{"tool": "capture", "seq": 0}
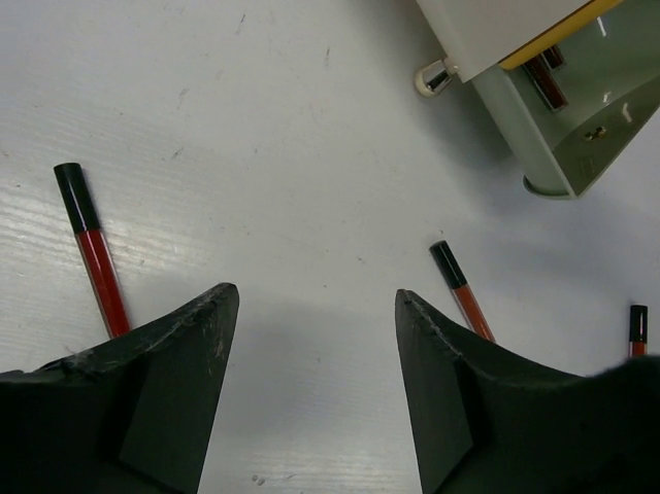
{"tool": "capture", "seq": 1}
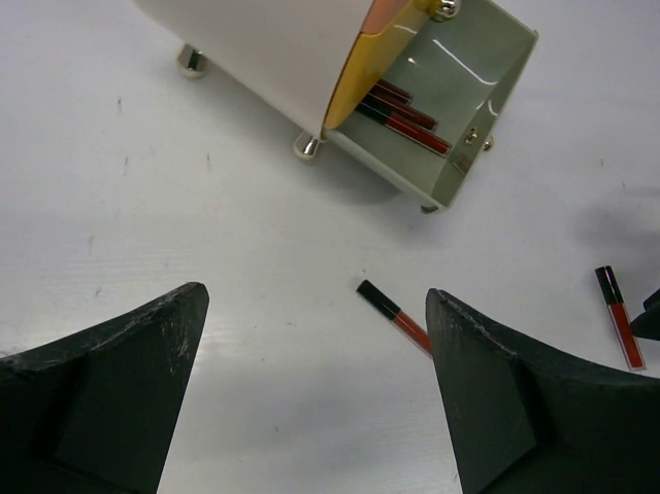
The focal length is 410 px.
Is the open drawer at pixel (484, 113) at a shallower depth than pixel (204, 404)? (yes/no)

No

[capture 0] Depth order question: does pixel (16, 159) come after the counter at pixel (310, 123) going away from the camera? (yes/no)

No

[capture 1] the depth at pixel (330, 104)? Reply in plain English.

Looking through the camera, pixel (330, 104) is about 242 millimeters away.

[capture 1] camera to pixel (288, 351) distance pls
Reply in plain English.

The depth of pixel (288, 351) is 311 millimeters.

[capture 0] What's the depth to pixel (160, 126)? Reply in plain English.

The depth of pixel (160, 126) is 245 millimeters.

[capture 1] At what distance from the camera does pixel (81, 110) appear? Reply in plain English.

Relative to the camera, pixel (81, 110) sits at a depth of 324 millimeters.

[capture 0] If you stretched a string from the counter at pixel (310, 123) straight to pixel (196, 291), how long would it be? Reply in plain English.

Pixel (196, 291) lies at a distance from the counter at pixel (310, 123) of about 139 millimeters.

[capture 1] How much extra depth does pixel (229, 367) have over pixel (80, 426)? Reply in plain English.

Taking pixel (80, 426) as the reference, pixel (229, 367) is farther away by 219 millimeters.

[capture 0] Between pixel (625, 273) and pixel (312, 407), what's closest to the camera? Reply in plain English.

Between pixel (625, 273) and pixel (312, 407), the one more in the foreground is pixel (312, 407).

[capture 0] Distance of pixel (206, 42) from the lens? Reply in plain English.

From the lens, pixel (206, 42) is about 260 millimeters away.

